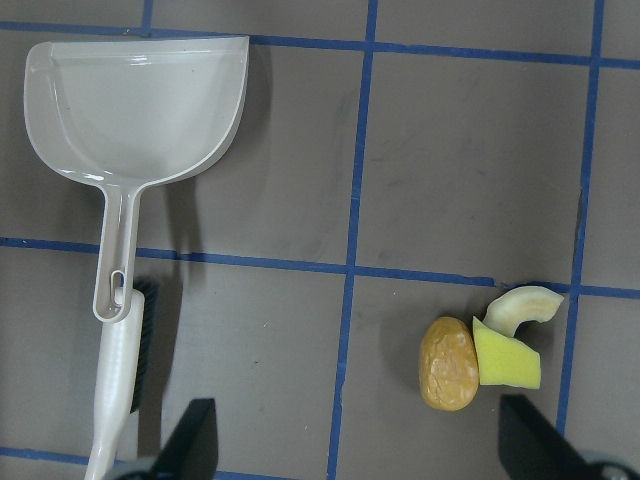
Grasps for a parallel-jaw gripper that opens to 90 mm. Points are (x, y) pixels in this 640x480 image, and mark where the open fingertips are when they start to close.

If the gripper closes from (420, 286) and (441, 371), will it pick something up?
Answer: No

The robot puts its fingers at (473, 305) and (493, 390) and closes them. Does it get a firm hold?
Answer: Yes

